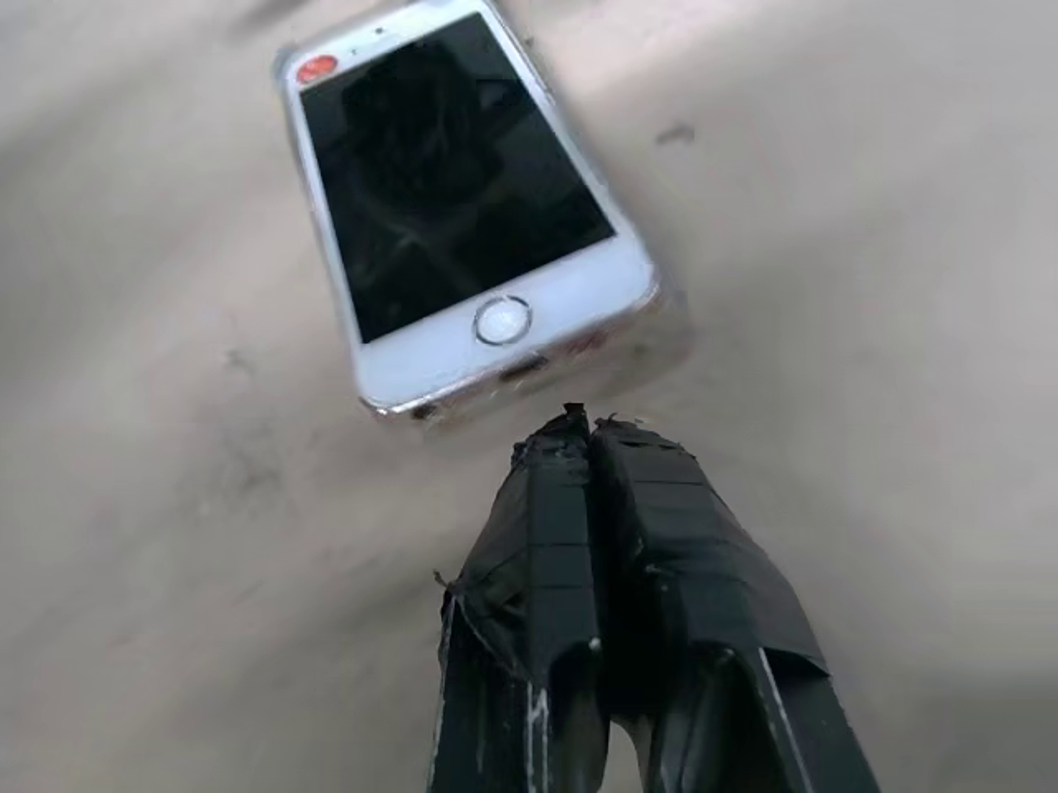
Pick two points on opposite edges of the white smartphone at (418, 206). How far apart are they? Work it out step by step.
True size ~ 5.9 cm
Edge pixels: (322, 248), (574, 140)
Size in pixels = sqrt((574 - 322)**2 + (248 - 140)**2) = 274 px
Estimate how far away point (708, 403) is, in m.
0.11
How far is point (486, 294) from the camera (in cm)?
12.4
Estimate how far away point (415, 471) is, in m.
0.12
